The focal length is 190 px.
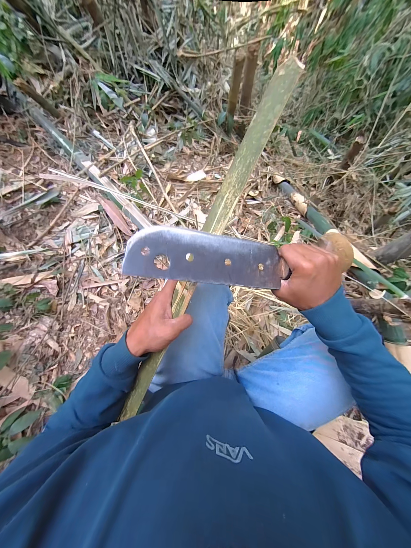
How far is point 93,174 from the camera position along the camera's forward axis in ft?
3.124

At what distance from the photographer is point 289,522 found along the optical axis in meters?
0.162

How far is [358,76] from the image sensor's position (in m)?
1.789

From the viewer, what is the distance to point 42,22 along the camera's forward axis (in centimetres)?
107.1

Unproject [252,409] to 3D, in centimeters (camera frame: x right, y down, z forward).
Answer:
(8.5, 24.7, 35.0)

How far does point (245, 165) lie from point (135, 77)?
1754mm

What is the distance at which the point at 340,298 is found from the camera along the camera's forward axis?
0.271 m

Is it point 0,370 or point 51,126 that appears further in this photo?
point 51,126

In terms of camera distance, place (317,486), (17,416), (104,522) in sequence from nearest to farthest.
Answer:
(104,522) → (317,486) → (17,416)

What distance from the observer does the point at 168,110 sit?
5.137 ft

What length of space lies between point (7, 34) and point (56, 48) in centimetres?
25.2

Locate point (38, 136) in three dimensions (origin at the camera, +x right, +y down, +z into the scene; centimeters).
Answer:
(-97.9, -80.3, 112.0)

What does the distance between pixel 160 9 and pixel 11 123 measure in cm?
125.5

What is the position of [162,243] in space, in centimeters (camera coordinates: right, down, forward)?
(-5.2, -3.6, 23.0)

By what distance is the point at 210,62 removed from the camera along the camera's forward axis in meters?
1.472

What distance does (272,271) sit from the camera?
10.92 inches

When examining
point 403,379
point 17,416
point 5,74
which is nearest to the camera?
point 403,379

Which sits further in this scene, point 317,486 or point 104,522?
point 317,486

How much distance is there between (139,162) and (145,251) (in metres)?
1.128

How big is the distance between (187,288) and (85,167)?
1.094 meters

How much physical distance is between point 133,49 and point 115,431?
2013mm

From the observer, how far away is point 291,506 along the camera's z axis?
0.174 metres

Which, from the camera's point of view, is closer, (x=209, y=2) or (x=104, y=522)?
(x=104, y=522)
